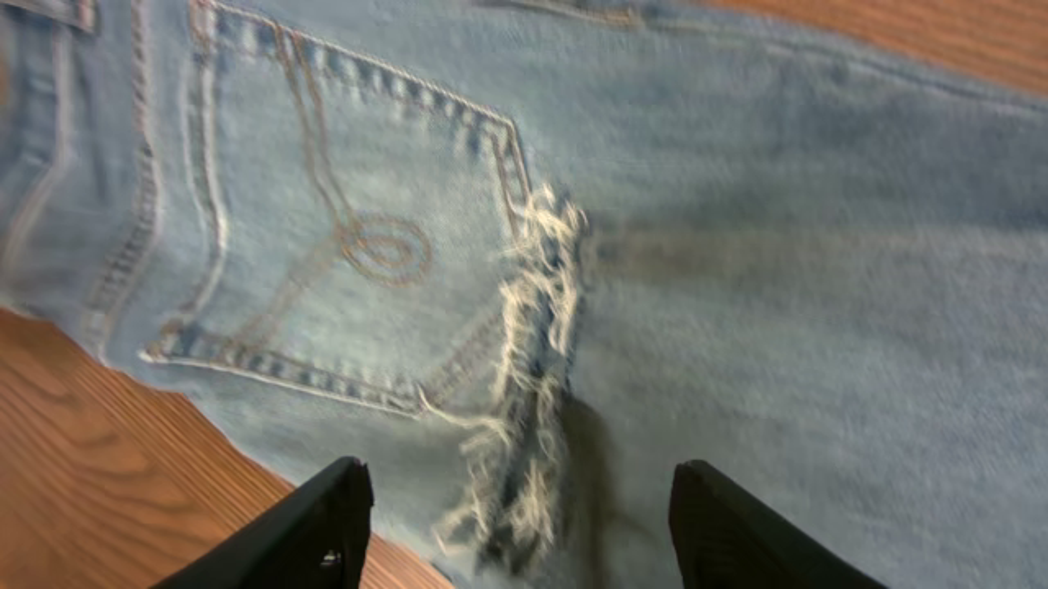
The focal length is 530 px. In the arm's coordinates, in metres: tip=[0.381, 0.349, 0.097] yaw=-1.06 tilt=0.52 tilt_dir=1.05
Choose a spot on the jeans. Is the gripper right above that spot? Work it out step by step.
Jeans: at (529, 247)
Where the gripper would land: (601, 390)
Error right in the picture ≈ -0.027 m
Error up in the picture ≈ 0.053 m
Picture right, in the arm's axes = (cos(yaw), sin(yaw)) = (cos(-1.06), sin(-1.06)) = (0.489, -0.872)
Picture up, in the arm's axes = (-sin(yaw), cos(yaw)) = (0.872, 0.489)
Move = error right · picture right + error up · picture up = -0.027 · (0.489, -0.872) + 0.053 · (0.872, 0.489) = (0.033, 0.049) m
Target = tip + move = (0.381, 0.349) + (0.033, 0.049) = (0.414, 0.398) m
Length of the move = √(0.033² + 0.049²) = 0.059 m
Lined up (within 0.02 m)? 0.059 ≥ 0.02, so no
